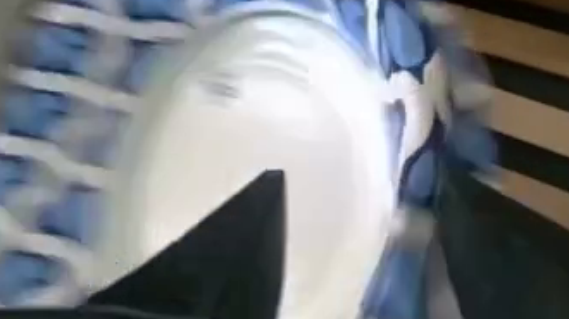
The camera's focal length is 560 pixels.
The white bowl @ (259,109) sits 0.104 metres from the gripper's fingertips.
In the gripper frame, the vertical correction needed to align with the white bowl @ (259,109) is 0.020 metres down.
